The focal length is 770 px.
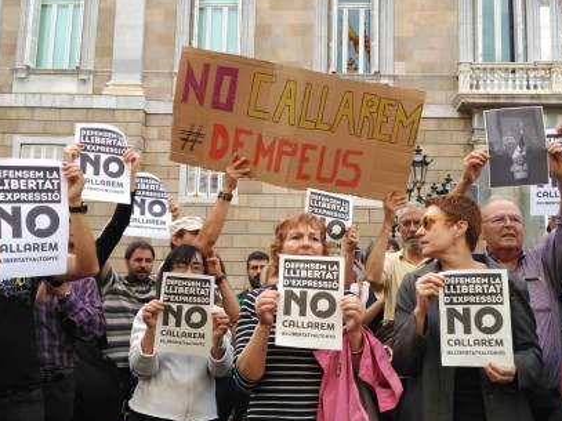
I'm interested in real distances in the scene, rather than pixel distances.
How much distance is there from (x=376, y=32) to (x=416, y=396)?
46.1 ft

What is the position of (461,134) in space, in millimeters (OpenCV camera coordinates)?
(3851, -1617, 16336)

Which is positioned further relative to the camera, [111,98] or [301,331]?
[111,98]

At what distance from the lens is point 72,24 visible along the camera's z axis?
17.2 m

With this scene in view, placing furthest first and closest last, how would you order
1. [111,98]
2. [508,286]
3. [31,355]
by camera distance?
[111,98] → [31,355] → [508,286]

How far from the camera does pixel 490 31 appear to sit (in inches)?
662

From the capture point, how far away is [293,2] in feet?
55.6

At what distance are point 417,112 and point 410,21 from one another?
11.9m

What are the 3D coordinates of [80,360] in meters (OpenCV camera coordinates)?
(-1.49, 1.12, 5.77)

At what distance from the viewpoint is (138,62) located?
16.6 meters

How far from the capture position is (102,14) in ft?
56.1

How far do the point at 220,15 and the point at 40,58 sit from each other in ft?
13.3

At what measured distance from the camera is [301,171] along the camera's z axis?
17.8 feet

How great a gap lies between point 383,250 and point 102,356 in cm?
226

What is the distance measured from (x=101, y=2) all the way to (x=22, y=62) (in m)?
2.18

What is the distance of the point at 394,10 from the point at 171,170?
19.6 feet

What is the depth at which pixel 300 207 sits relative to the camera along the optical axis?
1612 cm

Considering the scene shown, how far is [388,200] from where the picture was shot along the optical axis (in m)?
5.31

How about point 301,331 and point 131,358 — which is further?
point 131,358

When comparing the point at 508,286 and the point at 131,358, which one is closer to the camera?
the point at 508,286

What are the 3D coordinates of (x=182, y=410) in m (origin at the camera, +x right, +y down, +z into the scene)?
(-0.61, 1.26, 4.86)

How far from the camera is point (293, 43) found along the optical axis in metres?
16.7

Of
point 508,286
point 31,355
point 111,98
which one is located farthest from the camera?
point 111,98
